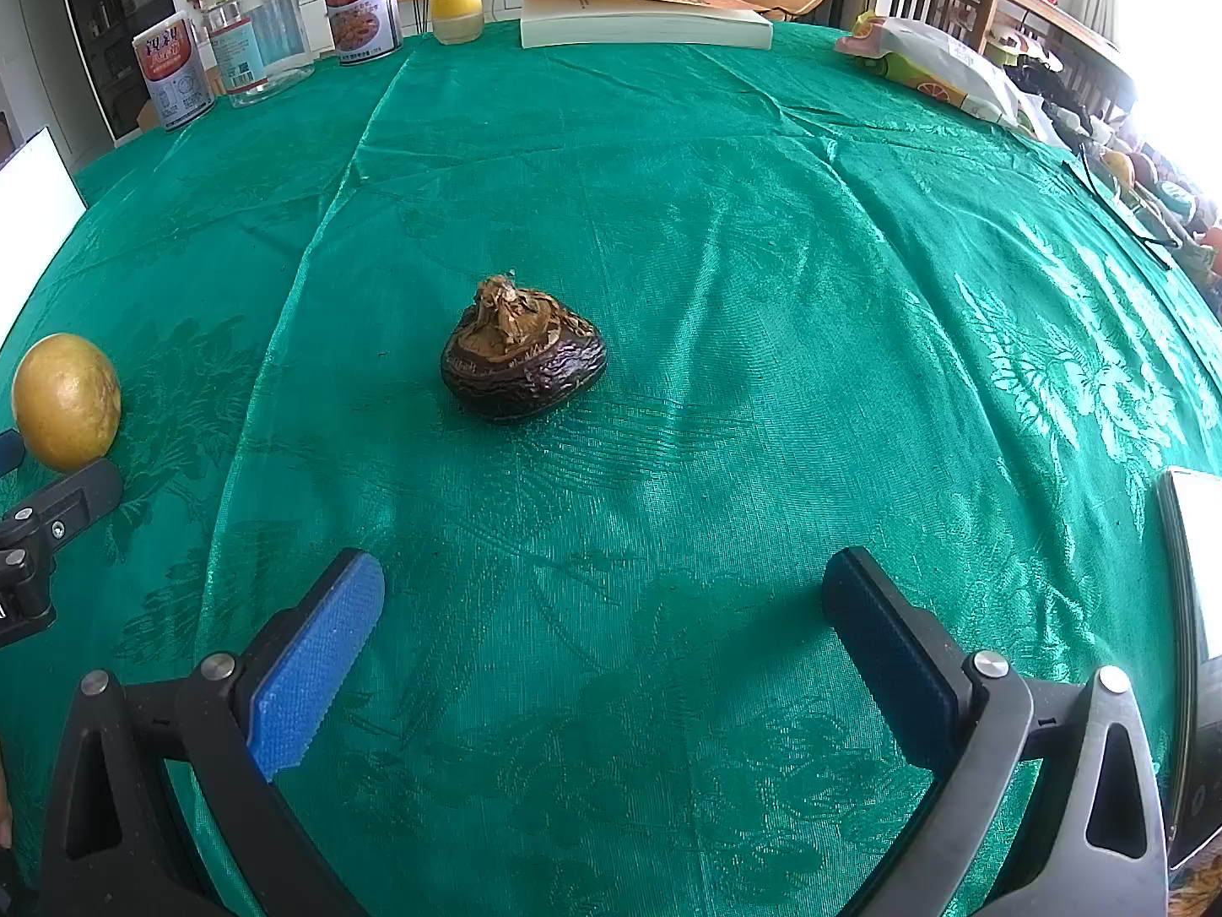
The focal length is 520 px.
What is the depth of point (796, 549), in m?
0.115
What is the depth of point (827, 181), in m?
0.210
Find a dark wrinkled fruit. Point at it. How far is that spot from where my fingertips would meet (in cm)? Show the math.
Where the fingertips would meet: pixel (605, 547), depth ≈ 12.9 cm
Dark wrinkled fruit: pixel (519, 354), depth ≈ 11.7 cm
Ahead = object depth − fingertip depth = 11.7 − 12.9 = -1.2 cm
Right of the fingertips ≈ -2.0 cm
Down from the fingertips ≈ -4.8 cm
Total distance = √(ahead² + right² + down²) = √((-1.2)² + (-2.0)² + (-4.8)²) = 5.3 cm
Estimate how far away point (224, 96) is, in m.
0.370
